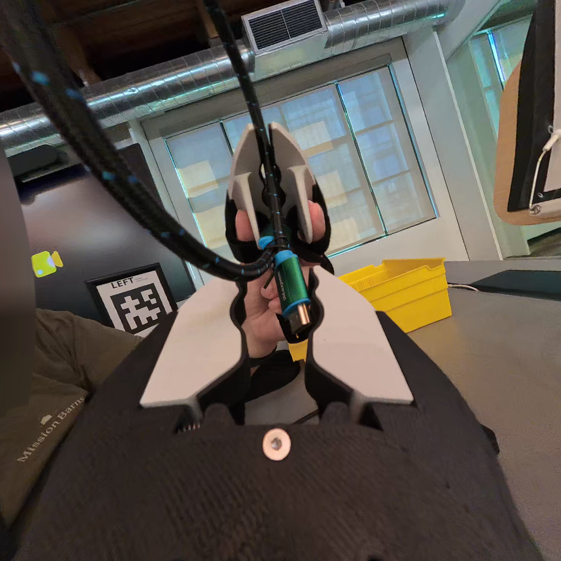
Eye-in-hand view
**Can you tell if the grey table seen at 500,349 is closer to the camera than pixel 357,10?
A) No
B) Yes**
B

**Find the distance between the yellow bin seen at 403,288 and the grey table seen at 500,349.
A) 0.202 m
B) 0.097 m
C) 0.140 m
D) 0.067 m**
C

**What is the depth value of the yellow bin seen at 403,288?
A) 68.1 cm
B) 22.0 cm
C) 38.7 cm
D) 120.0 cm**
C

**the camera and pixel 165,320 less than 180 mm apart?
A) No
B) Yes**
B

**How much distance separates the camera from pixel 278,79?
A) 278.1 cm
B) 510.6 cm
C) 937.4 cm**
A

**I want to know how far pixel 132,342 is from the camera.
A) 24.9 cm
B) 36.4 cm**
B

